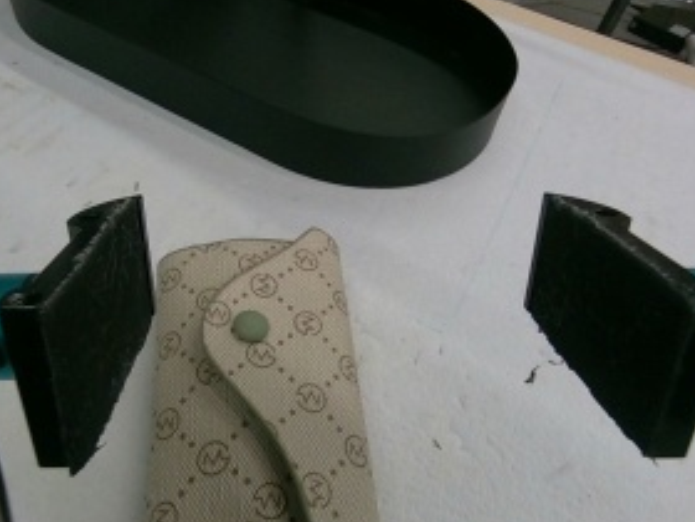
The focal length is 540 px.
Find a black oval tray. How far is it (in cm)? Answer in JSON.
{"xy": [328, 60], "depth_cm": 30.4}
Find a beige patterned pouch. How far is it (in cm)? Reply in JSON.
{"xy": [259, 471], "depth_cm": 13.4}
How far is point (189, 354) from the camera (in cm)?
15.5
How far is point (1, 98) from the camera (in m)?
0.257
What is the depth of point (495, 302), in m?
0.208
